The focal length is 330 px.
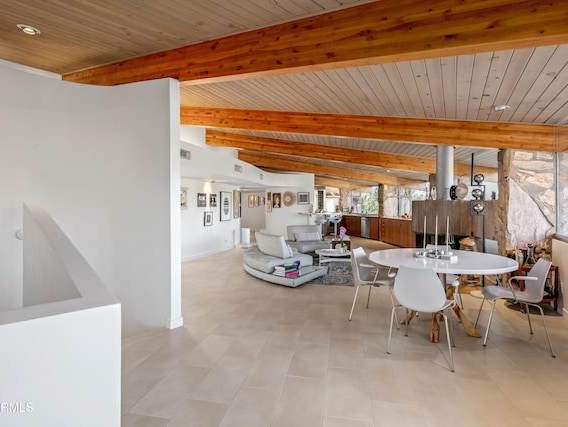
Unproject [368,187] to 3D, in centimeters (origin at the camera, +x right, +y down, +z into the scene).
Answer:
(396, -121, 1525)

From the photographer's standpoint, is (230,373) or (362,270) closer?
(230,373)

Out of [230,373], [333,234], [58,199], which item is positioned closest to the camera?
[230,373]

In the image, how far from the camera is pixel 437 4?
2401 millimetres

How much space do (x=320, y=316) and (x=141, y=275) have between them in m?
2.22

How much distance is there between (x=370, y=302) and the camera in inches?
185

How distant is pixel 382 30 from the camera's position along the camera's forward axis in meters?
2.58

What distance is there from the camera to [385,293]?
17.1 ft

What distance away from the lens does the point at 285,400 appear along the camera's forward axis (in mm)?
2305

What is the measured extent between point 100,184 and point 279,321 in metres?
2.65

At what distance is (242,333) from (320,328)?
2.91 ft

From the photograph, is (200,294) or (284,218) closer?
(200,294)

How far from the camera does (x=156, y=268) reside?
12.1ft

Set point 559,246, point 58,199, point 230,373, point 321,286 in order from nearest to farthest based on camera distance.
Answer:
point 230,373, point 58,199, point 559,246, point 321,286

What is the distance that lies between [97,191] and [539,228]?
19.8 feet

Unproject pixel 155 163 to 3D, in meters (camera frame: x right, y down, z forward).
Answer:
(-1.47, -0.57, 3.68)

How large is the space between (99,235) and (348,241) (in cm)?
636

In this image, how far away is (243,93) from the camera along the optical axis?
14.6ft

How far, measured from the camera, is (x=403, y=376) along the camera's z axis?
265 centimetres

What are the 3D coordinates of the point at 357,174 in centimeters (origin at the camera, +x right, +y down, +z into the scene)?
(262, -138, 1156)

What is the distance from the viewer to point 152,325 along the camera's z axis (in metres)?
3.70

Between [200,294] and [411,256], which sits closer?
[411,256]

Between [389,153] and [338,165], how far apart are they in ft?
11.6
